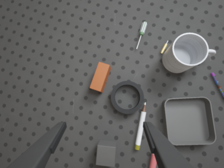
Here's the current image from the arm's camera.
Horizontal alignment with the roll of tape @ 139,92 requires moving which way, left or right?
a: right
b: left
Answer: a
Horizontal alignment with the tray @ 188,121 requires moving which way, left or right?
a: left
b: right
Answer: b
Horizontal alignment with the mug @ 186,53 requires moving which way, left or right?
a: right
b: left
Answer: a
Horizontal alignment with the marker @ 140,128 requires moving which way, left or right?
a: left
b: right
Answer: b
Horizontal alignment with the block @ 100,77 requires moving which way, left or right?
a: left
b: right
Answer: a
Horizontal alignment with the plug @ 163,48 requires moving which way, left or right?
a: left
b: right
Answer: b
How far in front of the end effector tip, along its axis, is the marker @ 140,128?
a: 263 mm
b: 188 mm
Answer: b
